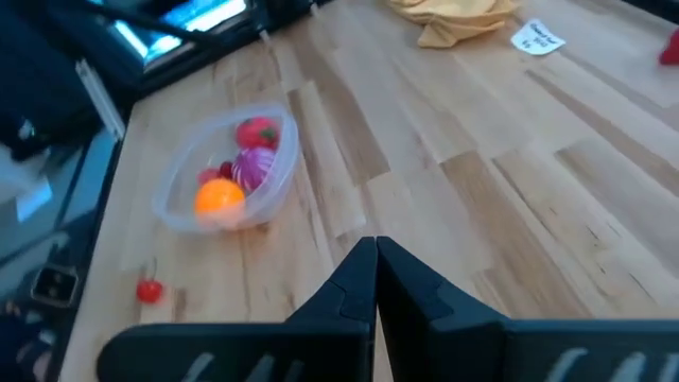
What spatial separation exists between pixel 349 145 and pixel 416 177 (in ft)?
0.31

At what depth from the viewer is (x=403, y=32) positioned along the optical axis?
49.7cm

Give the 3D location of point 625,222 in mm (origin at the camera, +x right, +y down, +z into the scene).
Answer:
(211, 23, 259)

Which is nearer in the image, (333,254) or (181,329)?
(181,329)

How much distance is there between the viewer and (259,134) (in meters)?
0.40

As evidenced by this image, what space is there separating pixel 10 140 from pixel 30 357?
0.56 meters

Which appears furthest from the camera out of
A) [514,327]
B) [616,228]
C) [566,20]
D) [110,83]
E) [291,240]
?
[110,83]

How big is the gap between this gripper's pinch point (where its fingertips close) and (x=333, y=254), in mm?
223

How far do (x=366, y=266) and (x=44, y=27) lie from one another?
2.602 ft

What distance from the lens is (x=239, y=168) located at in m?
0.38

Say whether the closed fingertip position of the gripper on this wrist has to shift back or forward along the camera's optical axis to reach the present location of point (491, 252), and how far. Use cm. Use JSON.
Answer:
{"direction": "forward", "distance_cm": 17.1}

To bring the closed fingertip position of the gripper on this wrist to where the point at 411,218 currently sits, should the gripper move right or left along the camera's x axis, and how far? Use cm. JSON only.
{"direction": "right", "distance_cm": 5.0}

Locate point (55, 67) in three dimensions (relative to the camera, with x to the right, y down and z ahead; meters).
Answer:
(-0.571, -0.245, 0.670)

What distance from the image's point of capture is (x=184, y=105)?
0.60 metres

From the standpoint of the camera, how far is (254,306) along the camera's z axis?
325mm

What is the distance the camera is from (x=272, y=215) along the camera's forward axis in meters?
0.38

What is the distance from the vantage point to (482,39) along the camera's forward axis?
0.43 meters

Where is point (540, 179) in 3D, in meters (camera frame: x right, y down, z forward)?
(0.170, -0.011, 0.301)

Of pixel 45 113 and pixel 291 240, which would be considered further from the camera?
pixel 45 113

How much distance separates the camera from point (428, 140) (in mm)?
368

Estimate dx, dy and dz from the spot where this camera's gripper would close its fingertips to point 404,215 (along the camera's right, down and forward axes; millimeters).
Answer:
(44, 4, 216)

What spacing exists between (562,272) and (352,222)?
0.588 ft

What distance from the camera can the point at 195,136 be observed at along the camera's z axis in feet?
1.46

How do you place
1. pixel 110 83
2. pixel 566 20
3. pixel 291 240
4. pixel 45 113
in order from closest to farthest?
pixel 291 240
pixel 566 20
pixel 110 83
pixel 45 113

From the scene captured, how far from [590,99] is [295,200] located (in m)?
0.31

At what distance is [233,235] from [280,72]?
0.951ft
